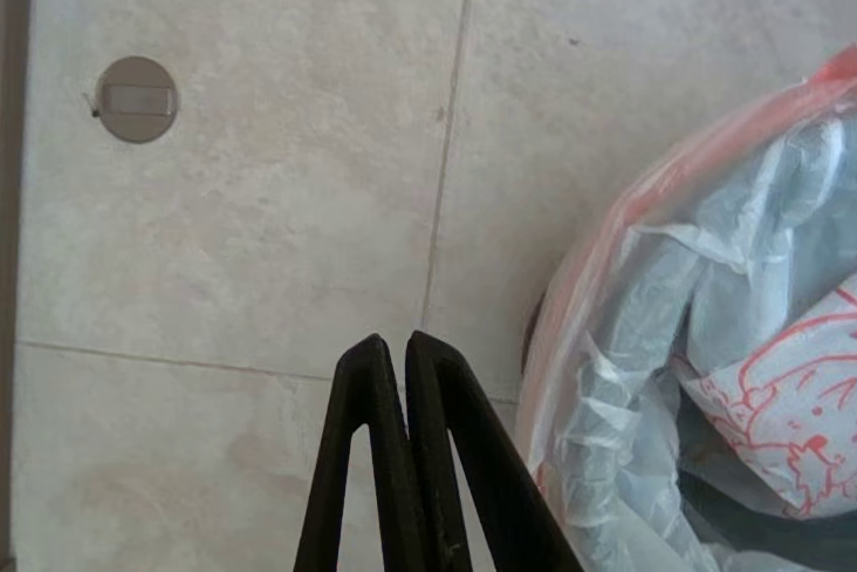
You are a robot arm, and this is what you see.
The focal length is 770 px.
Give me the width of the floor drain, please. Measure in m. roughly 0.061 m
